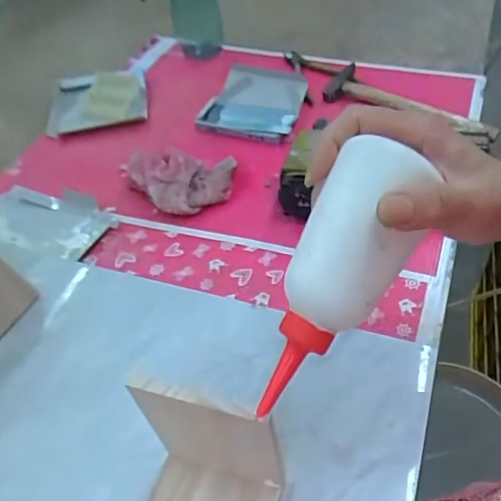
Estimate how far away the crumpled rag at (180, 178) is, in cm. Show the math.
Edges: (124, 172), (232, 185)
Actual size ≈ 12.6 cm
Size in the image = sqrt((232 - 124)^2 + (185 - 172)^2) = 109 px
Focal length ≈ 500 px
Distance = focal length * actual size / size in the image = 500 * 12.6 / 109 = 57.8 cm
